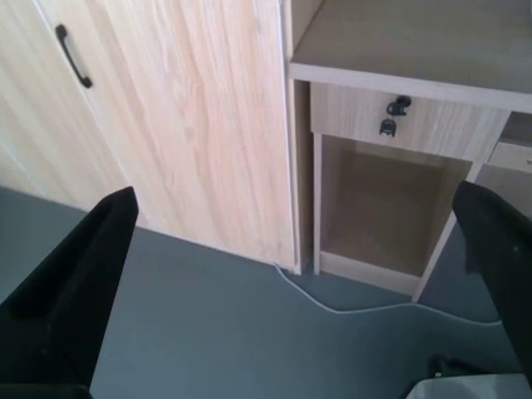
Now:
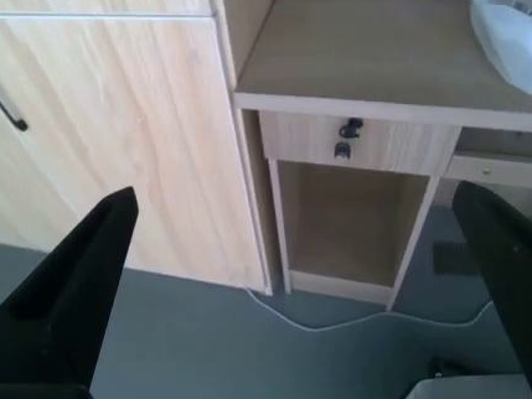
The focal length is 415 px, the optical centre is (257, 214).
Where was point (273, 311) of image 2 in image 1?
[300, 290]
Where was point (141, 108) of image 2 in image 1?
[200, 73]
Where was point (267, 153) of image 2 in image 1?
[313, 126]
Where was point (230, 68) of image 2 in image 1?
[288, 39]
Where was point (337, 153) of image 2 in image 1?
[383, 130]
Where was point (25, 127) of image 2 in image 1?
[90, 84]
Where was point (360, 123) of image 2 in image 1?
[408, 101]
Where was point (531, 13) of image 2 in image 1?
out of view
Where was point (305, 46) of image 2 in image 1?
[362, 25]
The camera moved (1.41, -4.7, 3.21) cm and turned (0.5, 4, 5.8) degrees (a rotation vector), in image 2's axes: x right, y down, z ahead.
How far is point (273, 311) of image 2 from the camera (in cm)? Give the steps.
In image 1: (300, 290)
Lens distortion: small
Without the rotation = (300, 290) rotated by (-0.5, -4, -5.8) degrees = (279, 290)
Shift in y = 290 - 311 = -21 px
Pixels from centre = 290 - 214 = 76 px
Depth = (focal length * move down - pixels from centre * move ahead) / shift = (415 * (-4.7) - 76 * 3.21) / (-21) = (-1950.5 - 243.96) / (-21) = -2194.46 / (-21) = 104.5 cm
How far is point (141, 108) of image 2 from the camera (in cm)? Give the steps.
In image 1: (200, 73)
Lens distortion: small
Without the rotation = (200, 73) rotated by (-0.5, -4, -5.8) degrees = (156, 83)
Shift in y = 83 - 108 = -25 px
Pixels from centre = 83 - 214 = -131 px
Depth = (focal length * move down - pixels from centre * move ahead) / shift = (415 * (-4.7) - (-131) * 3.21) / (-25) = (-1950.5 - (-420.51)) / (-25) = -1529.99 / (-25) = 61.2 cm
